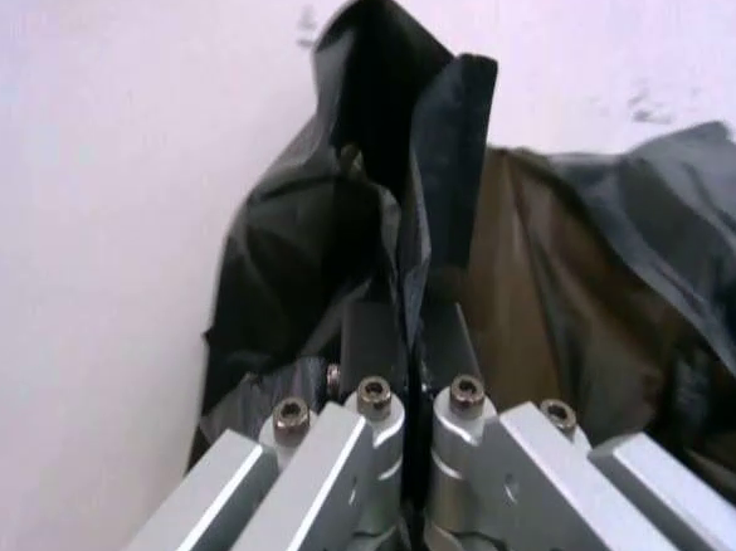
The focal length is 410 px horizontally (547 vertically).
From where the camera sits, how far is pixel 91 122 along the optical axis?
1.071ft

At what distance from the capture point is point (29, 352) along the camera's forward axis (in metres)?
0.336

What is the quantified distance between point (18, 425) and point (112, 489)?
9.4cm

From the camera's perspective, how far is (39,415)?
348mm

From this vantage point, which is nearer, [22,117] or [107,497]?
[22,117]

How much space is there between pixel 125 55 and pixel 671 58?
2.605 ft

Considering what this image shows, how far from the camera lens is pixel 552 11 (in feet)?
1.777

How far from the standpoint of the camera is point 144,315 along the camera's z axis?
0.374 m

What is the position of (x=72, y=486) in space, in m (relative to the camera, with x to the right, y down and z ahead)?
(-0.279, 0.149, 0.372)

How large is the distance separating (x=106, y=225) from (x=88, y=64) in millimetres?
97

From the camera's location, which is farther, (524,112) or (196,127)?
(524,112)

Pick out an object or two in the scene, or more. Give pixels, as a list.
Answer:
- garbage bag [393,210]

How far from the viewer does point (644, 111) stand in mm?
676

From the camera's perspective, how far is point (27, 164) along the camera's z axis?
1.023 ft

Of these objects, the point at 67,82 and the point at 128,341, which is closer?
the point at 67,82

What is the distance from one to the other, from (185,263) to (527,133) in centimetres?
45.0

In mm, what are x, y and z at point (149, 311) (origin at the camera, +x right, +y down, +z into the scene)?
(-204, 25, 375)

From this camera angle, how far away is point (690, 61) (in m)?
0.704
